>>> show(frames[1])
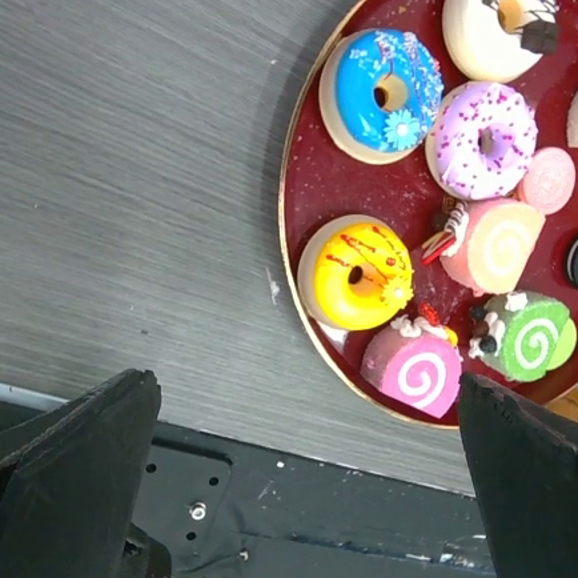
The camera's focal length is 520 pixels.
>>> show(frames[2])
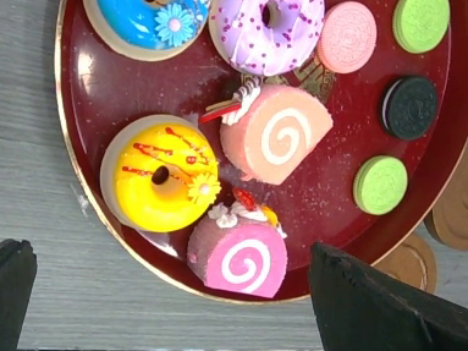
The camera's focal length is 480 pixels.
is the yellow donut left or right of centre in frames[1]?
Right

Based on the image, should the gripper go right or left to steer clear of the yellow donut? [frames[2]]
Right

